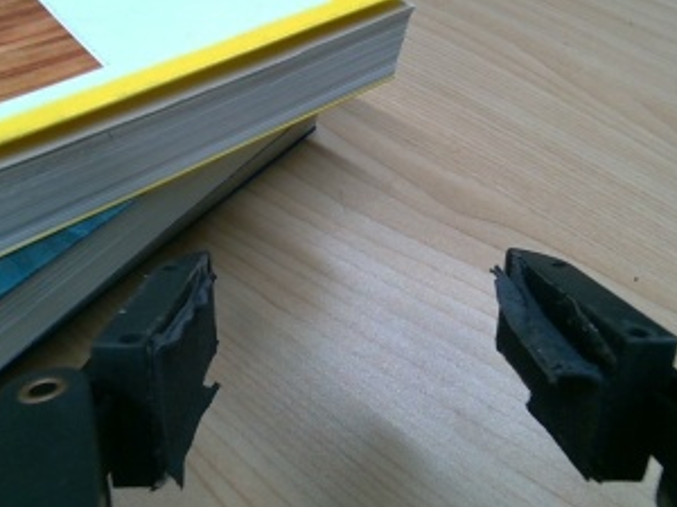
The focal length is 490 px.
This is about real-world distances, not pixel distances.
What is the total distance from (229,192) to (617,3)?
0.249 meters

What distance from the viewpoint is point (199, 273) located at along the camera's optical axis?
87 mm

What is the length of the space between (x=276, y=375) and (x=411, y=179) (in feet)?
0.286

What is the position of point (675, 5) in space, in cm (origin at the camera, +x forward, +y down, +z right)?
(28.0, -13.9, 18.9)

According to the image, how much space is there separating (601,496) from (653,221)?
10.5cm

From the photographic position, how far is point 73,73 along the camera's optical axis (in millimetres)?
82

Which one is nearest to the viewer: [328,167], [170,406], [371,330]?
[170,406]

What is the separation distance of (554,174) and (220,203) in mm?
126

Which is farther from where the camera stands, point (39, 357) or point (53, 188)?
point (39, 357)

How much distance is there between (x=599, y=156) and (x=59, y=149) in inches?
7.71

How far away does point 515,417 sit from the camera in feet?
0.450

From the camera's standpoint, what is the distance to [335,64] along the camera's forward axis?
0.344 feet

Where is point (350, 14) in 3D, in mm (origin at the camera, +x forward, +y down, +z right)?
(100, -49, 2)

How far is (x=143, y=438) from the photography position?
0.213ft

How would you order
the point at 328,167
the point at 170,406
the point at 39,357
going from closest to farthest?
1. the point at 170,406
2. the point at 39,357
3. the point at 328,167

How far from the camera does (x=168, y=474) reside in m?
0.067

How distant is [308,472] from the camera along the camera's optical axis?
4.78 inches

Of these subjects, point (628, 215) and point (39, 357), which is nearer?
point (39, 357)

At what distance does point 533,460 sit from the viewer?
13.1 centimetres

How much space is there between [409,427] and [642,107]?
0.185 m

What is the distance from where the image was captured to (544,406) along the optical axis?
0.263 ft

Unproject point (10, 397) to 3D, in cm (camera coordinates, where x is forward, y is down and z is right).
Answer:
(5.9, 1.8, -4.1)

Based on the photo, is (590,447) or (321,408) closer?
(590,447)
